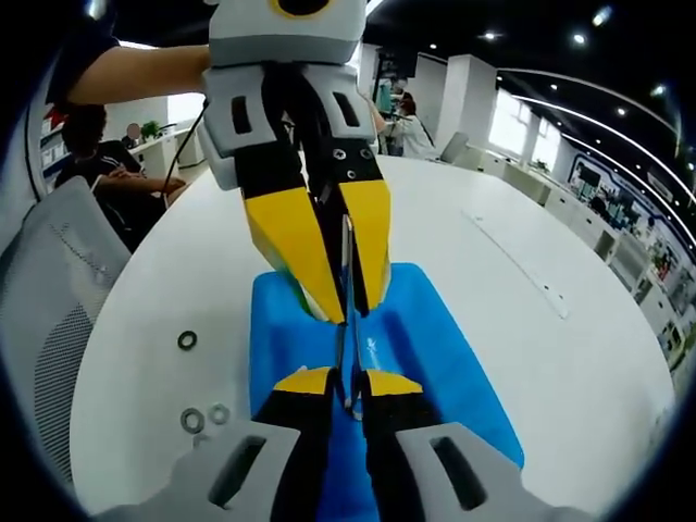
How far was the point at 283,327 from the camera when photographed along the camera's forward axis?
0.163 meters

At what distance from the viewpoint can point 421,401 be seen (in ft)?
0.237

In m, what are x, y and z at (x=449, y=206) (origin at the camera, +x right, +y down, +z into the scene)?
(0.209, -0.126, 0.439)

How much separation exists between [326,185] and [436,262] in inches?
8.76

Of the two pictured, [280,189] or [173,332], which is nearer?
[280,189]

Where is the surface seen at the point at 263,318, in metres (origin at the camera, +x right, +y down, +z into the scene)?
(-0.054, 0.033, 0.135)

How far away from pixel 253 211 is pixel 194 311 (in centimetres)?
16.5

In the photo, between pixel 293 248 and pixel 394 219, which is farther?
pixel 394 219

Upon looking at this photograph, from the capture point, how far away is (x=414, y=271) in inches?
6.69

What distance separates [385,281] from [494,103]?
4.933 meters

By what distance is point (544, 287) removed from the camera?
25.8 centimetres

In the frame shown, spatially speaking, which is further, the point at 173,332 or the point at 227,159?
the point at 173,332

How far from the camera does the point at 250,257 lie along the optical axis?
24.2cm

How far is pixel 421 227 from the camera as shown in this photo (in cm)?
34.0

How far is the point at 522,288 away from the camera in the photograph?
0.824 ft

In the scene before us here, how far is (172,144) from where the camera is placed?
2236 mm

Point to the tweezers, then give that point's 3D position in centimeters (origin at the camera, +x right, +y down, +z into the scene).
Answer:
(348, 315), at (-0.1, 1.8, 8.2)

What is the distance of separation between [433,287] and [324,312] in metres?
0.103
